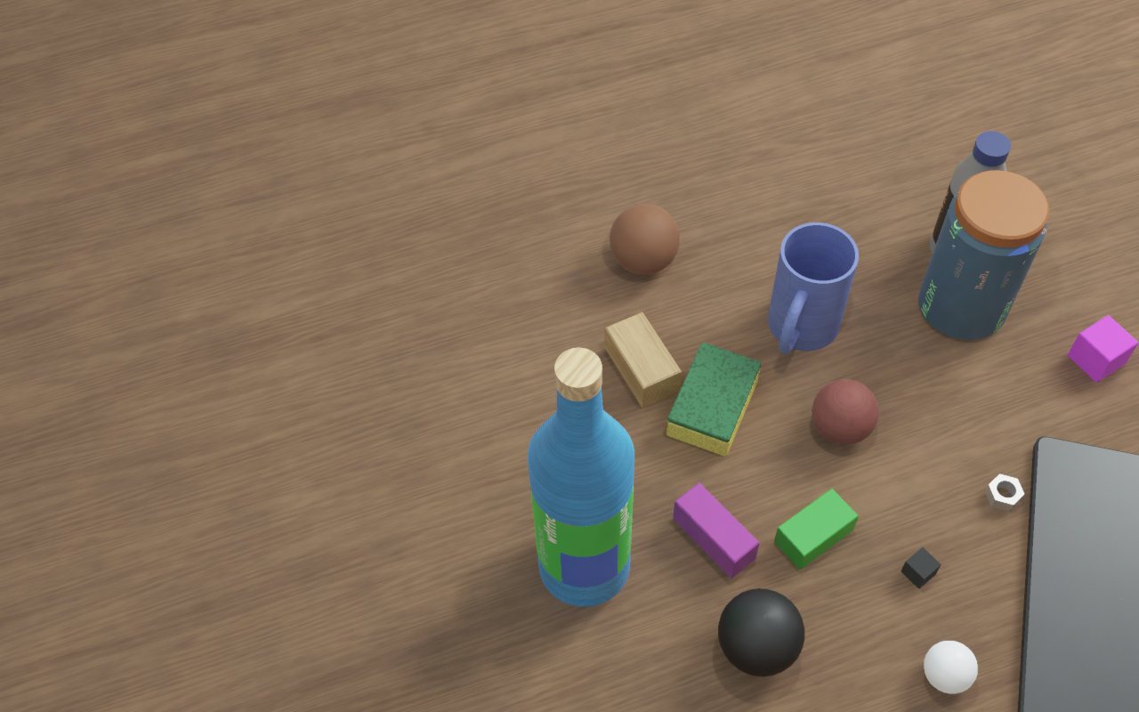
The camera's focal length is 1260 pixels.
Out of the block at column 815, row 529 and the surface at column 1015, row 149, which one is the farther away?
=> surface at column 1015, row 149
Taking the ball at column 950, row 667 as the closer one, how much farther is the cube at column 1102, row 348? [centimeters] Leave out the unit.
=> 15.6
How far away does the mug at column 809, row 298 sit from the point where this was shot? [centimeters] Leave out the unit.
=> 109.4
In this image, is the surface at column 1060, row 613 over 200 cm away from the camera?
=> No.
